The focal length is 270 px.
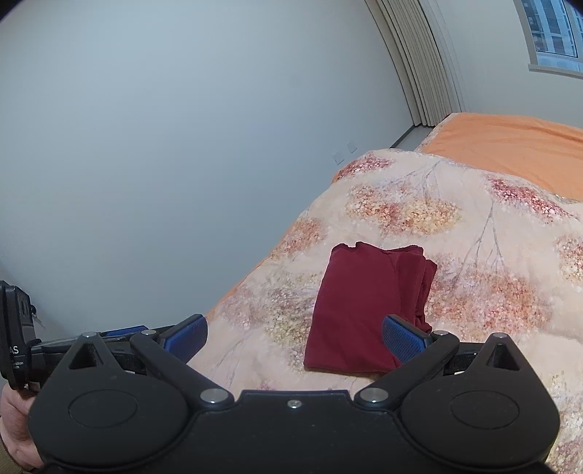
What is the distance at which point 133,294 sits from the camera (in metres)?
1.25

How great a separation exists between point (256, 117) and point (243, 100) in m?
0.13

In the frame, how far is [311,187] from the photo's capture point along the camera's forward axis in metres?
1.78

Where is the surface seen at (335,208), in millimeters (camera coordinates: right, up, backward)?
(106, 121, -732)

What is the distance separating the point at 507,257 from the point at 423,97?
2267 mm

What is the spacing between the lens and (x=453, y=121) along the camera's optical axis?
3.560 ft

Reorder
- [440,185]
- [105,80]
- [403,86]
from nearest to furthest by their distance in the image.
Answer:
[440,185] → [105,80] → [403,86]

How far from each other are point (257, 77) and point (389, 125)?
4.256ft

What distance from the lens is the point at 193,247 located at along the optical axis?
139.4cm

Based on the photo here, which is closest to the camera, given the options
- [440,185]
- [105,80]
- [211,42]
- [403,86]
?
[440,185]

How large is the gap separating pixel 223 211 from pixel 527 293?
1.40 metres

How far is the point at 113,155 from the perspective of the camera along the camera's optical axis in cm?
102.7

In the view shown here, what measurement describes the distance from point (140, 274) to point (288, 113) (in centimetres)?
126.5

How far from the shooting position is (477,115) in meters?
1.03

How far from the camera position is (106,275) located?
1133 mm

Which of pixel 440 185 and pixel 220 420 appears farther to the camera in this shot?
pixel 440 185

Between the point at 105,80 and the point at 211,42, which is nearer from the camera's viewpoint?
the point at 105,80

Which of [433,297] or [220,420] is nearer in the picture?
[220,420]

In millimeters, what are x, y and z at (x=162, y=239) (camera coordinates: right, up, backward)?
(-686, 68, -1277)

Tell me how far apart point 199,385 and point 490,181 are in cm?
72.5

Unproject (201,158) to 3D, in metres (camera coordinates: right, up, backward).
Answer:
(-0.492, 0.488, -1.294)

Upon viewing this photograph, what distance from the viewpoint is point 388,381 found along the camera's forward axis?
0.06m

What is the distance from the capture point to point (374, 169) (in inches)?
29.16
